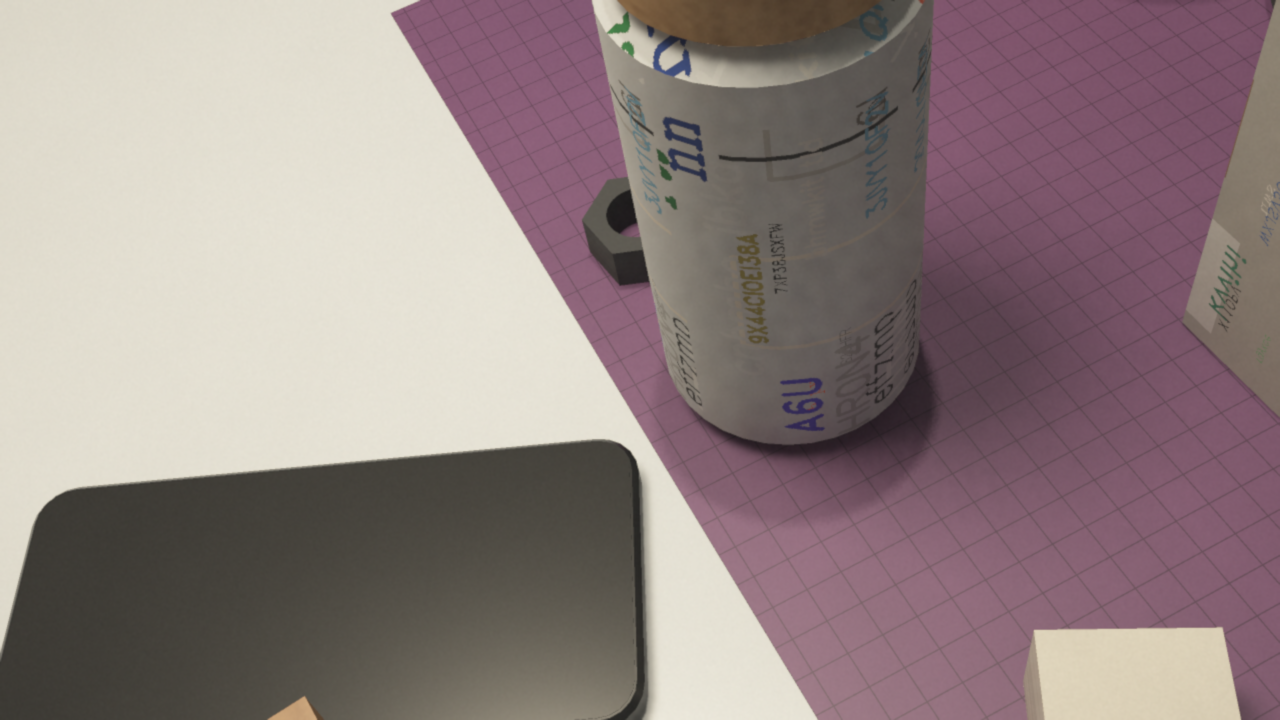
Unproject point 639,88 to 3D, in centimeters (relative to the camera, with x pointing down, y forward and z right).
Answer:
(-4.8, 25.5, 0.0)

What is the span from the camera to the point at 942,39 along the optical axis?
0.41m

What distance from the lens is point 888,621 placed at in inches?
12.25

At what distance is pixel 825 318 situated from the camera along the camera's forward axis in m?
0.29

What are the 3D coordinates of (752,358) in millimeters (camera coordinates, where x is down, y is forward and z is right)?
(0, 307, 24)

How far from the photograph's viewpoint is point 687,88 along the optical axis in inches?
9.66

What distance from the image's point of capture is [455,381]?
1.198ft

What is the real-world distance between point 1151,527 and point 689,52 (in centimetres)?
15.5

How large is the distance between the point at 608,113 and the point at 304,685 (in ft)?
0.61

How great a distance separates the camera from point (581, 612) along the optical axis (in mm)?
314

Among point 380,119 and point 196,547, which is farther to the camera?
point 380,119

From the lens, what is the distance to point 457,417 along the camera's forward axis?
359 mm

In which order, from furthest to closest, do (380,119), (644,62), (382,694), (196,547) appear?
(380,119) → (196,547) → (382,694) → (644,62)

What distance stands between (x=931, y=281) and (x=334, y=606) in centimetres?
16.6

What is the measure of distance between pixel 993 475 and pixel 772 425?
0.05 meters

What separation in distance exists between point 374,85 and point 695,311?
176 mm

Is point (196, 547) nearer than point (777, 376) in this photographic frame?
No

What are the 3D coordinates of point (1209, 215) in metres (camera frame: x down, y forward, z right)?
(-0.037, 0.363, 0.144)

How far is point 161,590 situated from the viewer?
33.2 cm

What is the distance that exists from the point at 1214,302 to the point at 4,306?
0.32 m

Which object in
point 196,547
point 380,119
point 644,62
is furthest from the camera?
point 380,119

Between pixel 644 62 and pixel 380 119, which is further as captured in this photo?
pixel 380 119

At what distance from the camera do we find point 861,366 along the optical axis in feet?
1.03
